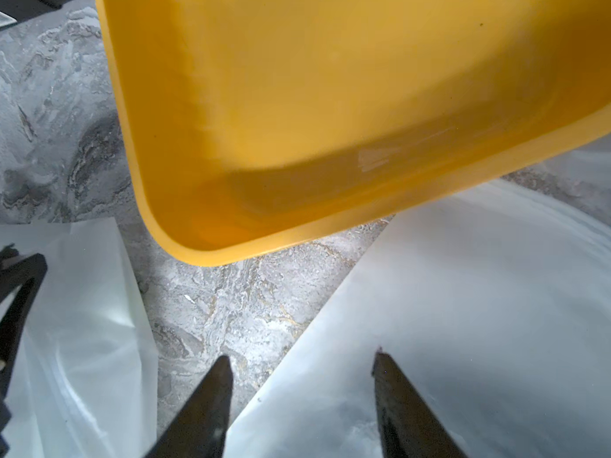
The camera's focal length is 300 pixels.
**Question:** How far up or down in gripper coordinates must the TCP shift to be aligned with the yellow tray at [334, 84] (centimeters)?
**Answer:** Up by 6.6 cm

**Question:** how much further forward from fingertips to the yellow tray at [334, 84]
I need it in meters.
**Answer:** Roughly 0.152 m

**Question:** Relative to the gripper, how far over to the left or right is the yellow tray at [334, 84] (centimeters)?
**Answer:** Right by 1.8 cm

